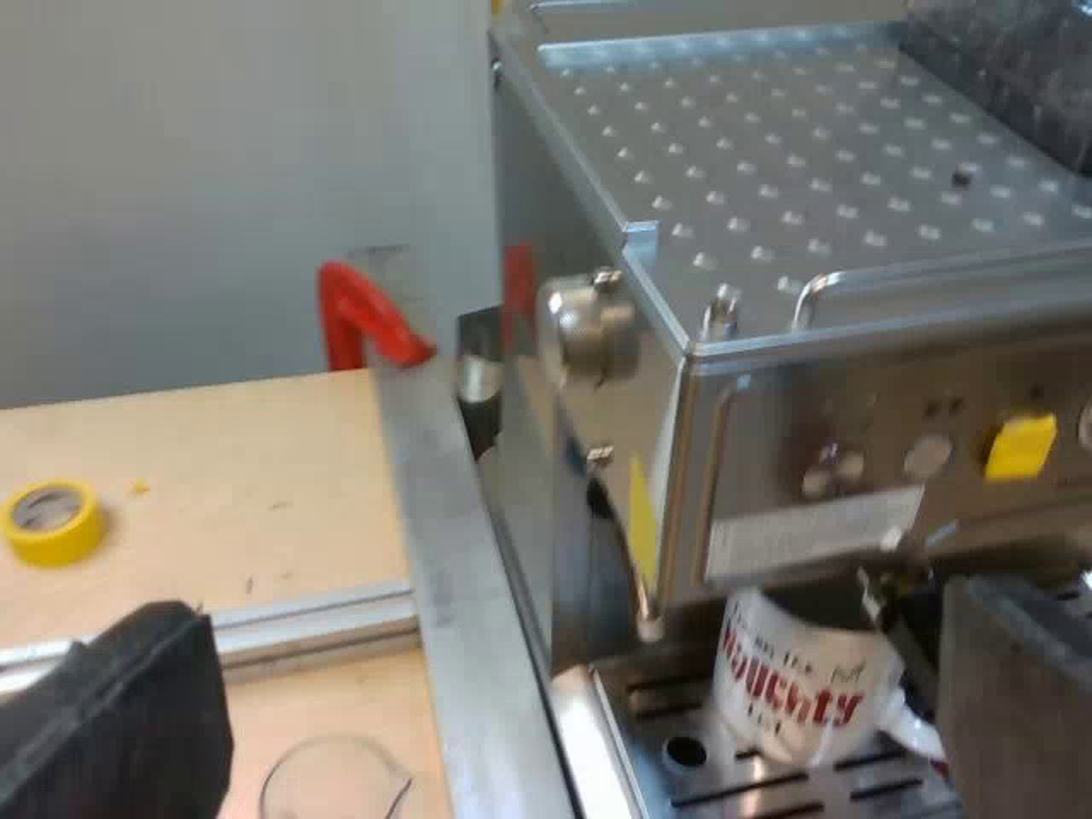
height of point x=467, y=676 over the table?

4.9 centimeters

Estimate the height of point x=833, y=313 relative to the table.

32.5 centimeters

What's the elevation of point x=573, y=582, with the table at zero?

11.4 centimeters

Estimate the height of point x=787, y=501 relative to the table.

26.4 centimeters

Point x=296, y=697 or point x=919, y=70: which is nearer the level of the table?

point x=296, y=697

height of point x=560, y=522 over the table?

15.0 centimeters

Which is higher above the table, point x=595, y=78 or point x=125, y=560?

point x=595, y=78

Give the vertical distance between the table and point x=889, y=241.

32.3 centimeters

